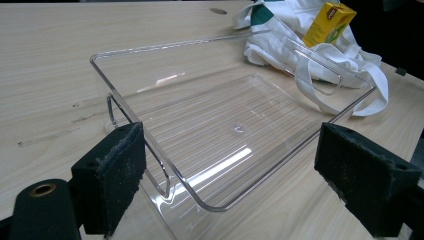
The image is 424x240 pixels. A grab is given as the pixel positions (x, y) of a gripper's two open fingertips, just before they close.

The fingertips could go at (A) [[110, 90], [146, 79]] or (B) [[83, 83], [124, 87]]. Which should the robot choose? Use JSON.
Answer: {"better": "B", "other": "too_narrow"}

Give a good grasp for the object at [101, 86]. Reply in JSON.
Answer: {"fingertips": [[65, 109], [154, 117]]}

